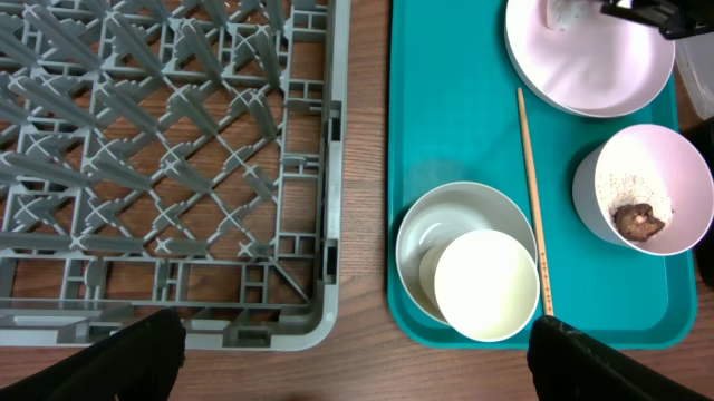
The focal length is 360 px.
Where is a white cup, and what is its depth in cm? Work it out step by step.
Pixel: (480, 280)
Opposite edges: (451, 241), (521, 329)
Size in the image = √((521 - 451)² + (329 - 241)²) = 112 px
Actual size ≈ 7.8 cm
Distance = focal length · actual size / size in the image = 360 · 7.8 / 112 = 25.1 cm
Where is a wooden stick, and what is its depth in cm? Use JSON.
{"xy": [547, 293], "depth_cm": 34.3}
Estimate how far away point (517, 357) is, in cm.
33.8
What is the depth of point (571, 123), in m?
0.374
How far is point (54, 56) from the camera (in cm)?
31.5
